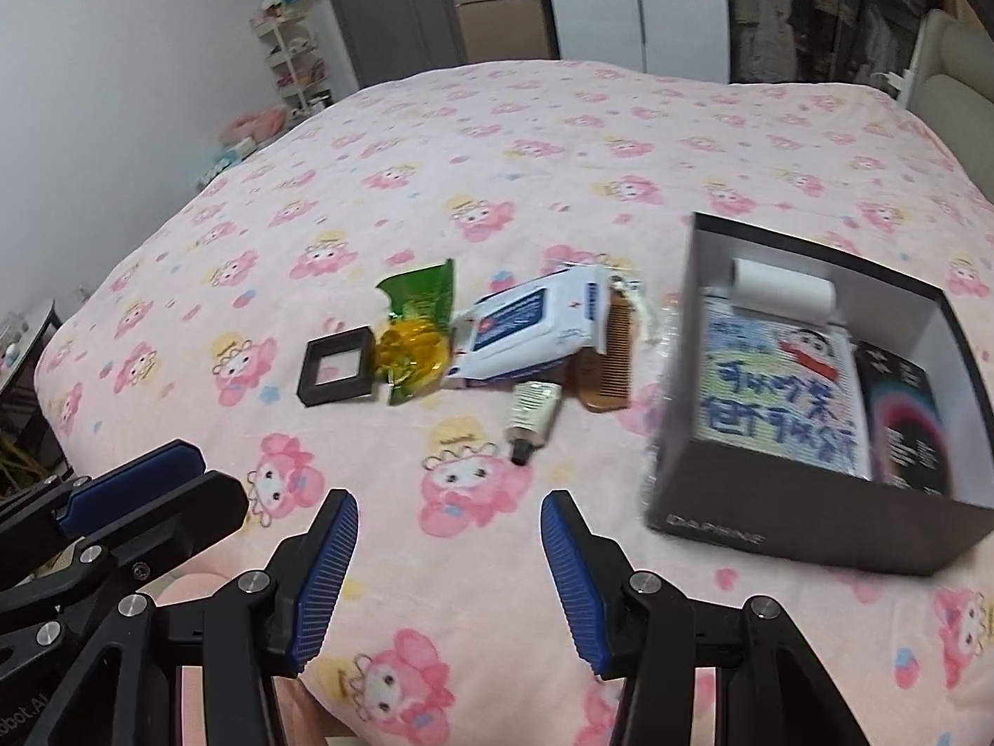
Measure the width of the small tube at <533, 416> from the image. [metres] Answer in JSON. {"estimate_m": 0.032}
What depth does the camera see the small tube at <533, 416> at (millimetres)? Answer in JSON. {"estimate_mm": 318}
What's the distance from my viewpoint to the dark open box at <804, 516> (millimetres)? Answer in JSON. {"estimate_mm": 177}
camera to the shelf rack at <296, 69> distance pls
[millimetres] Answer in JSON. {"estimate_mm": 1891}
